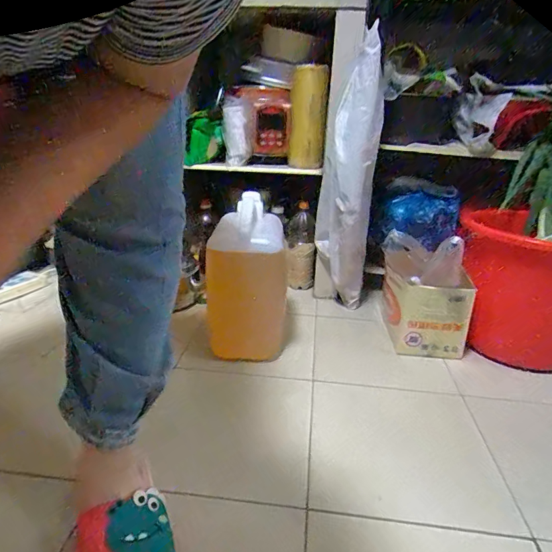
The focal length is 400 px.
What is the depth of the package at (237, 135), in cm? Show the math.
Edge pixels: (235, 96), (239, 166)
True size ≈ 19.9 cm
Apparent size = √((239 − 235)² + (166 − 96)²) = 70 px
Depth = focal length × true size ÷ apparent size = 400 × 19.9 ÷ 70 = 113.7 cm
